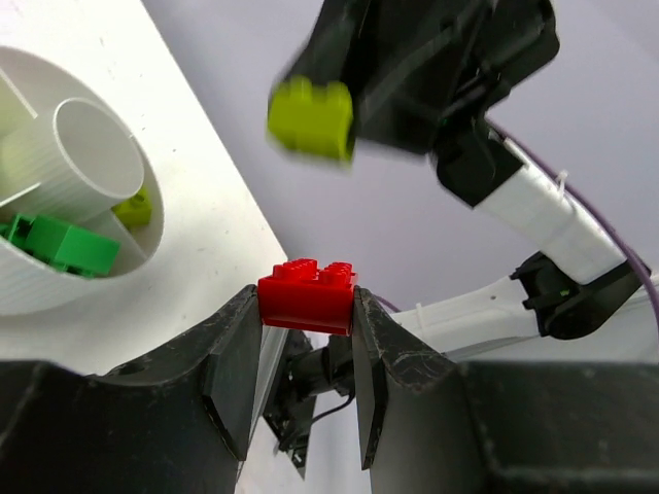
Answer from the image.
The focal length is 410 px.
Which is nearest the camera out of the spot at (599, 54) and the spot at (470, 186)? the spot at (470, 186)
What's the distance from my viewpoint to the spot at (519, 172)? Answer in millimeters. 338 mm
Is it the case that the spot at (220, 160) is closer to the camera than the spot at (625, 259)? nope
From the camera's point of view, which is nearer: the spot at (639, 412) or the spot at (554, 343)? the spot at (639, 412)
